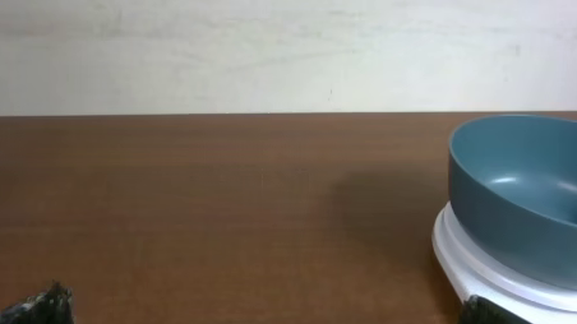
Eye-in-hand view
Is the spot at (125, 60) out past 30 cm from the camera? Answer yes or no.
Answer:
Yes.
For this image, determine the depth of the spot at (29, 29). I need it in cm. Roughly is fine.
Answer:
54
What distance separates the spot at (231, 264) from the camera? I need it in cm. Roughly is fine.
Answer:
34
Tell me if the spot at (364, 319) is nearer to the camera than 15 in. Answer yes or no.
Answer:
Yes.
